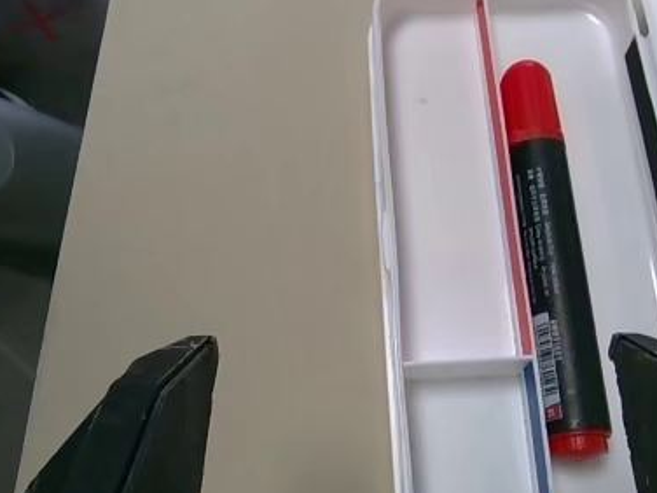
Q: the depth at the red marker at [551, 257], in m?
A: 0.192m
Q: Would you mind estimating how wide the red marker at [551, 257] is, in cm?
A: 1.7cm
